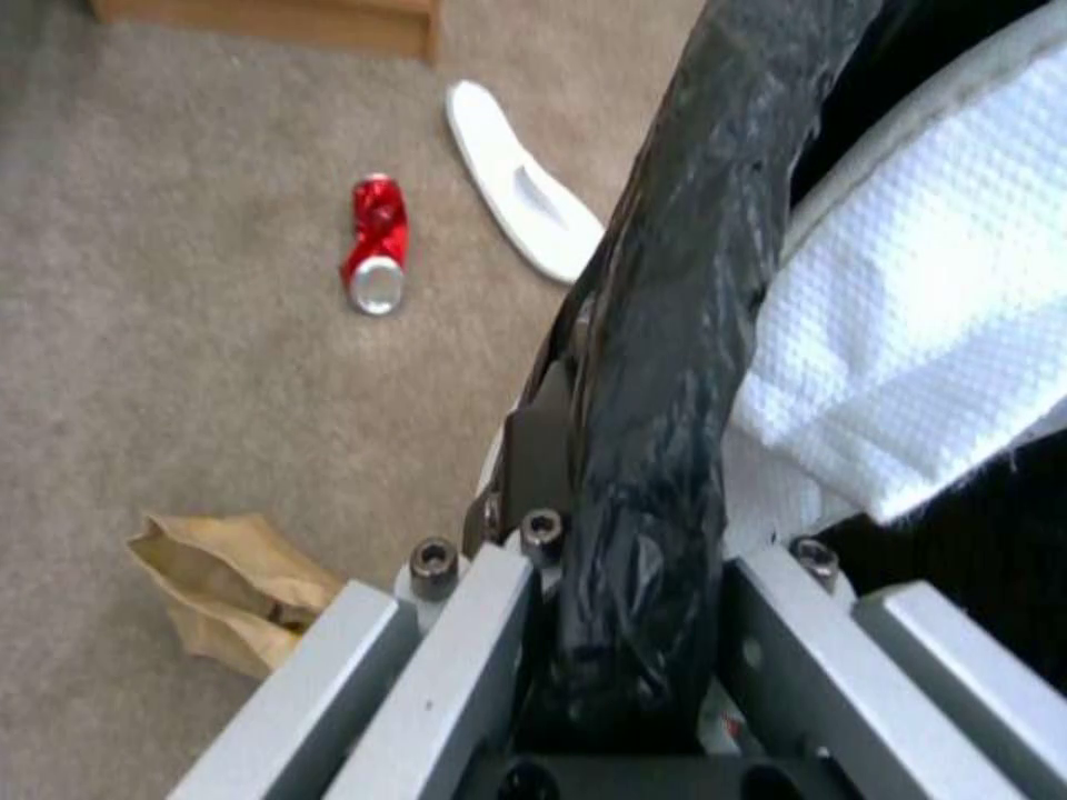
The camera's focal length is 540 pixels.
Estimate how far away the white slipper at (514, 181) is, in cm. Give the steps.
Actual span ≈ 7.3 cm
Endpoints: (488, 204), (536, 163)
Apparent span = sqrt((536 - 488)^2 + (204 - 163)^2) = 63 px
Depth = focal length * actual span / apparent span = 540 * 7.3 / 63 = 62.6 cm
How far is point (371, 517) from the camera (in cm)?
48.3
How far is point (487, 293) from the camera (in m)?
0.611
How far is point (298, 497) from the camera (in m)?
0.475
